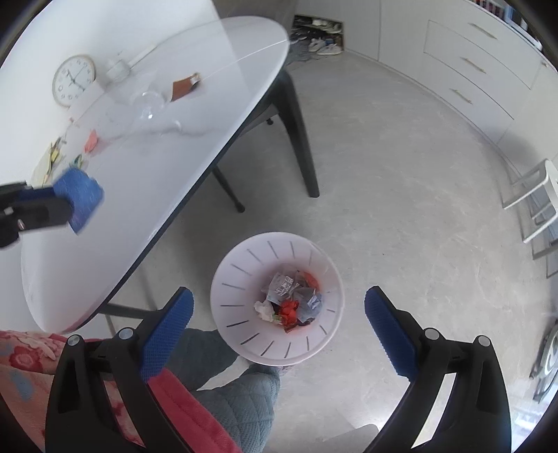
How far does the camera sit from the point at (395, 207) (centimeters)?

Around 90.6 centimeters.

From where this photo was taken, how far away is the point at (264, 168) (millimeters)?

Looks like 1104 millimeters.

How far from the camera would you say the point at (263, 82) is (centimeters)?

Maybe 25.1 centimeters.

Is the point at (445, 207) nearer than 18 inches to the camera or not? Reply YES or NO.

NO

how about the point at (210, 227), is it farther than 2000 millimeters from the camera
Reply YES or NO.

NO

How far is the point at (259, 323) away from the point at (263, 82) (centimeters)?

Best guess: 52.3 centimeters.

